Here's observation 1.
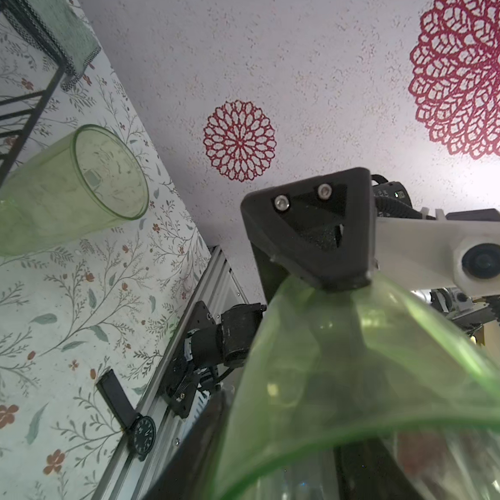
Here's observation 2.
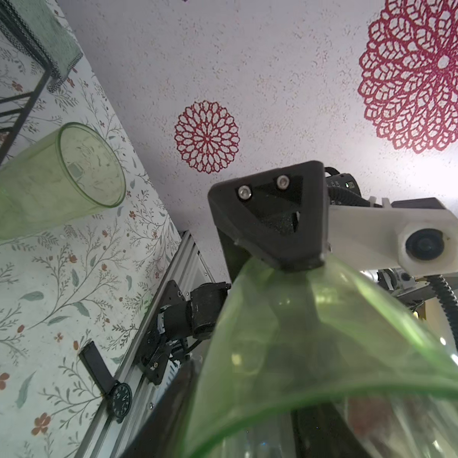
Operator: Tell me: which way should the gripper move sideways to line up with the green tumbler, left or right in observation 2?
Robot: left
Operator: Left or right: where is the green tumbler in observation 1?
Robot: left
